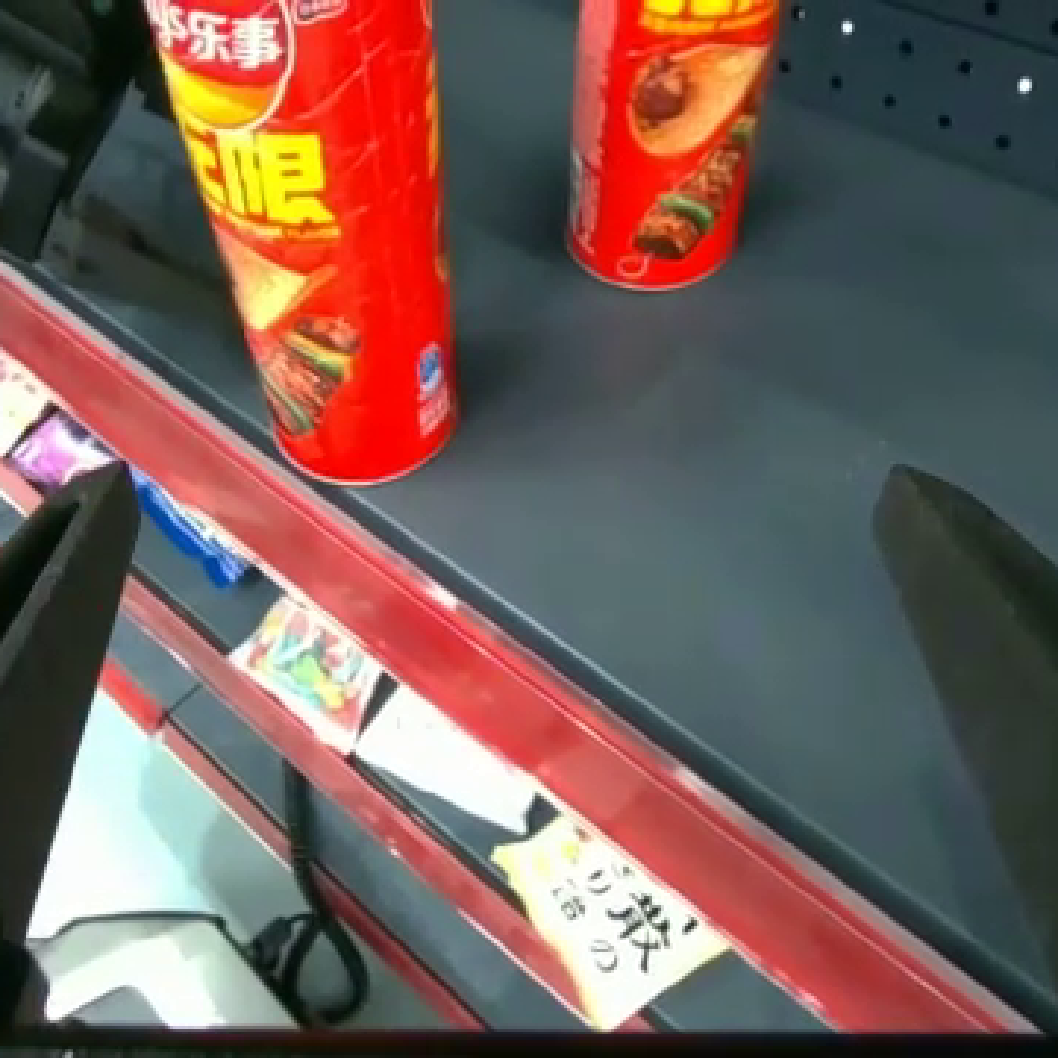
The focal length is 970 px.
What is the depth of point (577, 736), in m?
0.285
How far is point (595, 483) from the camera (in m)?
0.324
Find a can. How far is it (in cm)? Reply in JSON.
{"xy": [671, 54], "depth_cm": 28.7}
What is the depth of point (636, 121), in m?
0.310
